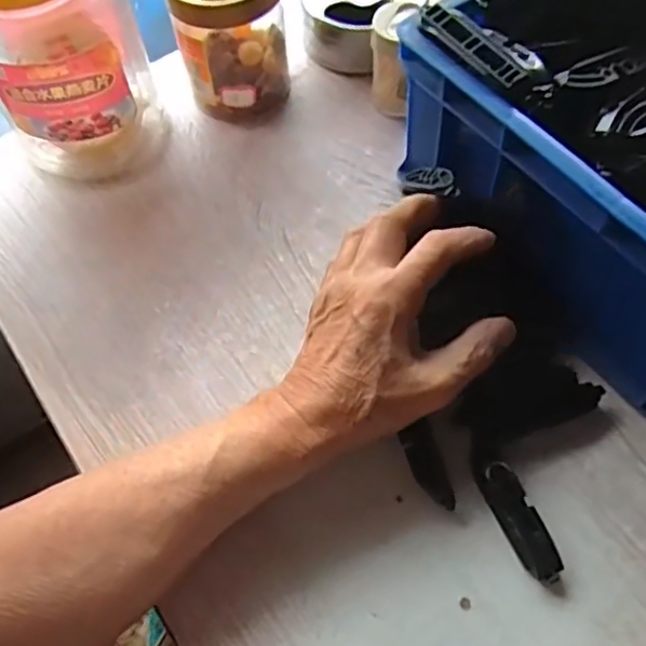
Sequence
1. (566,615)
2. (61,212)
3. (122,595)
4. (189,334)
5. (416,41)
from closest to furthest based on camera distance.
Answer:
(122,595) < (566,615) < (416,41) < (189,334) < (61,212)

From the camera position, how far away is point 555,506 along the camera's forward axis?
0.36m

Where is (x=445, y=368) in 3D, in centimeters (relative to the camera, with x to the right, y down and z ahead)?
(6.5, 2.4, 33.7)

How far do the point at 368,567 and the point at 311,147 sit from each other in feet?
1.06

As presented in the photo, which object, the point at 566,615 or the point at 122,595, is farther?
the point at 566,615

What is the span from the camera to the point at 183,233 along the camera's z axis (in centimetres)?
47.2

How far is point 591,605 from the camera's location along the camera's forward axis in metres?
0.34

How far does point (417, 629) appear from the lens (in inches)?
13.23

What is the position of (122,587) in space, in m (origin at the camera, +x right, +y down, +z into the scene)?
(-0.097, 0.128, 0.303)

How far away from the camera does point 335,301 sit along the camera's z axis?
14.02 inches

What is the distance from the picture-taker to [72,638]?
0.970ft

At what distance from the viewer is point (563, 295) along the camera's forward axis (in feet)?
1.27

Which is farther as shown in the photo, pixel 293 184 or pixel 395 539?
pixel 293 184

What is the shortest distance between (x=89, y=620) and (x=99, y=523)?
45 mm

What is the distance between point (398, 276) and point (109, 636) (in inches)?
9.16

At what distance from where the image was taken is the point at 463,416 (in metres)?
0.38

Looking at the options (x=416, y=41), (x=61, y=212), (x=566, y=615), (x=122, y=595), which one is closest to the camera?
(x=122, y=595)

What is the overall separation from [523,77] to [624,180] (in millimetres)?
77

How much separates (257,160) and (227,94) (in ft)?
0.18

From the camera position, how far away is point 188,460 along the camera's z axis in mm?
325

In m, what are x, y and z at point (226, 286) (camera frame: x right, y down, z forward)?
(-0.068, -0.025, 0.446)

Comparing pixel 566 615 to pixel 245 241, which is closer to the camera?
pixel 566 615

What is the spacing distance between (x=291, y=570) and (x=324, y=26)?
1.400 ft
